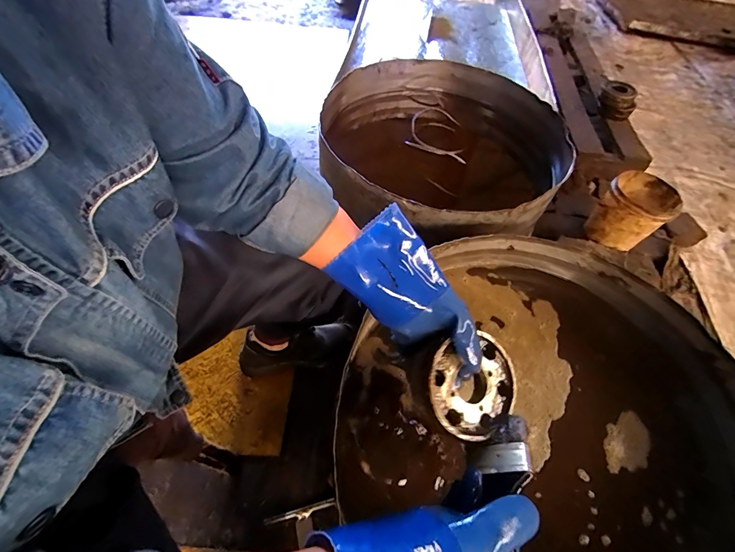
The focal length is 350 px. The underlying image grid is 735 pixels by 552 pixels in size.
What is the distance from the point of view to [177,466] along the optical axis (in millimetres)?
626

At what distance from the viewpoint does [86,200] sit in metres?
0.222

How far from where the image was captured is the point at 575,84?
1207mm

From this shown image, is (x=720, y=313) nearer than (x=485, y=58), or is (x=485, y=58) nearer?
(x=720, y=313)

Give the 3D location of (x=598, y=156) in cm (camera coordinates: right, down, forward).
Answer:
(66.7, -34.4, 101.2)

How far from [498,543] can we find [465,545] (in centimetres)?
2.7

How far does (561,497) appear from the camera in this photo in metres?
0.438

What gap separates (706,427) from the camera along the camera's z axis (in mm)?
464

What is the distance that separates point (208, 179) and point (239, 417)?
538 mm

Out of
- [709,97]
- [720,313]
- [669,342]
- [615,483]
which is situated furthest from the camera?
[709,97]

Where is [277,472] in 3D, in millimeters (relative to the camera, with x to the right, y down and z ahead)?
(-170, 368, 658)

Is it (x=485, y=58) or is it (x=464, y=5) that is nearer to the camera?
(x=485, y=58)

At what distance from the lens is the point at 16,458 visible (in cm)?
16.2

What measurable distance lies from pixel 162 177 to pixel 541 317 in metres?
0.545

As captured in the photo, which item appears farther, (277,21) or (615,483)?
(277,21)

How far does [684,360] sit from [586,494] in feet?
0.785

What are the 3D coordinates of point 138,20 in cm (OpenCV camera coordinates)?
(-14.0, -15.5, 21.4)

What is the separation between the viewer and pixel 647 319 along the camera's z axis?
0.531 m

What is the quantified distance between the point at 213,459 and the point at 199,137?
521 millimetres

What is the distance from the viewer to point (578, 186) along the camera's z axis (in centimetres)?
102.5

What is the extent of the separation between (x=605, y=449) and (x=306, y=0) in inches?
87.23

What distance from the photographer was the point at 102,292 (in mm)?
221

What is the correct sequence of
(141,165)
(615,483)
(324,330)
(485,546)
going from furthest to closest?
(324,330), (615,483), (485,546), (141,165)
